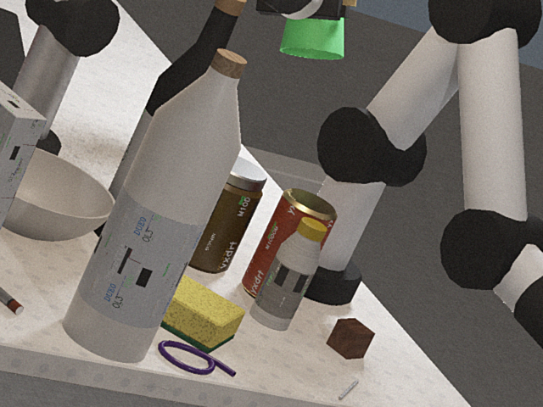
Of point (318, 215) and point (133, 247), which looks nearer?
point (133, 247)

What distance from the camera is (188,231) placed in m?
1.902

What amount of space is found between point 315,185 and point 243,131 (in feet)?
3.890

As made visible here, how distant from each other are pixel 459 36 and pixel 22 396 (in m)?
1.634

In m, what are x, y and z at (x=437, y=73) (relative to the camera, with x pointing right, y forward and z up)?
(0.182, 2.221, 0.143)

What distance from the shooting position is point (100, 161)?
2436 mm

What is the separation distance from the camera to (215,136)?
1870 mm

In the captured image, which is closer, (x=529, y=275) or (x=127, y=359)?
(x=127, y=359)

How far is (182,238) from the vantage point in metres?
1.903

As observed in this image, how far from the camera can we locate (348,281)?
7.613ft

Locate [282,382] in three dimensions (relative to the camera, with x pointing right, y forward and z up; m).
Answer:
(0.012, 2.064, -0.183)

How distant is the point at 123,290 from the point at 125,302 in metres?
0.012

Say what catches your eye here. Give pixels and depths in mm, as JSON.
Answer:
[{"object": "block", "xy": [350, 338], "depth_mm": 2192}]

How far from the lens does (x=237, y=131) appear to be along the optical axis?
1894mm

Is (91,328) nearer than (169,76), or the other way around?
(91,328)

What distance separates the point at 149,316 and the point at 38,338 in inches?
4.22

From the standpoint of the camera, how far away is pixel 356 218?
7.567ft

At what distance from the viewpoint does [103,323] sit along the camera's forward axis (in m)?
1.924
